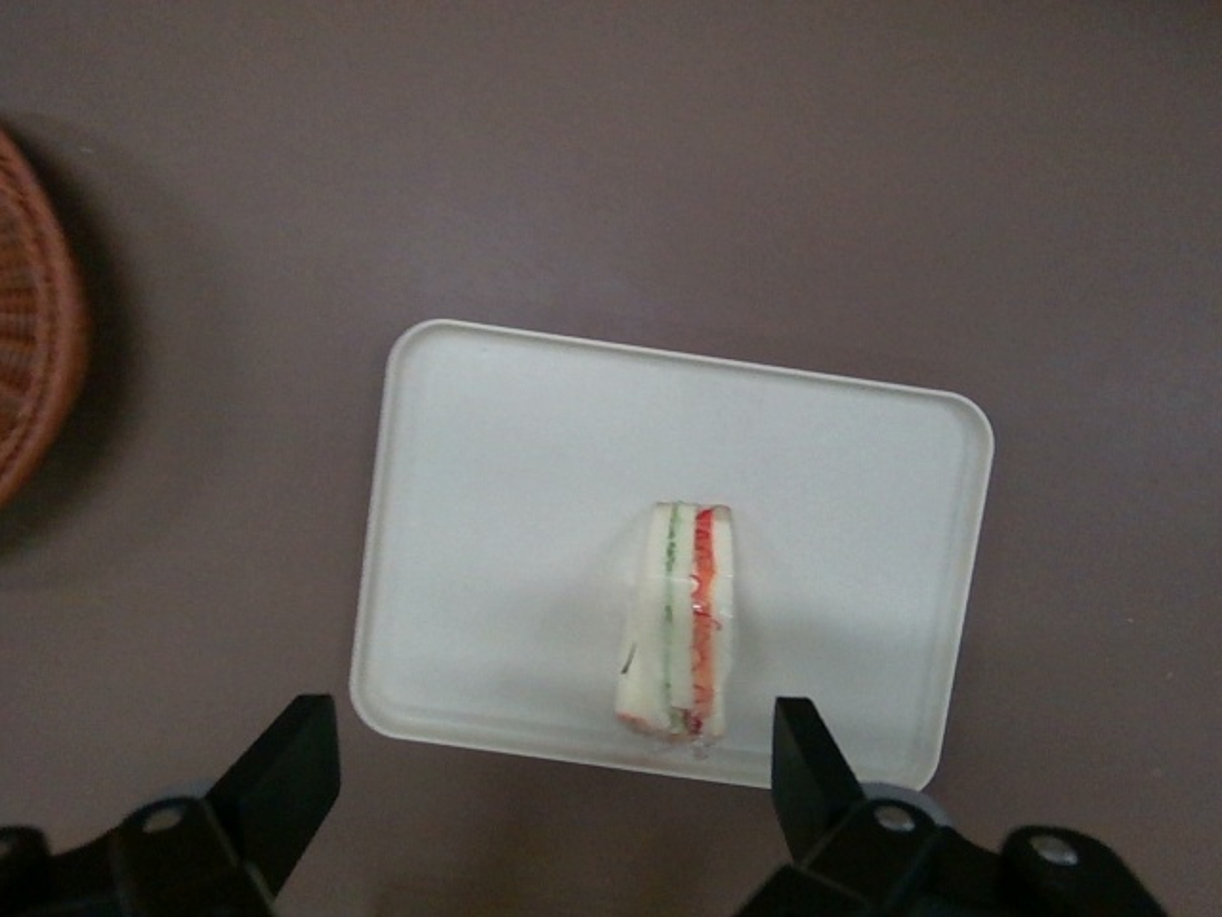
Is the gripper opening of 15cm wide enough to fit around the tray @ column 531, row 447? no
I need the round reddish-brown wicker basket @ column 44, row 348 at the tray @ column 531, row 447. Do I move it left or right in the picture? right
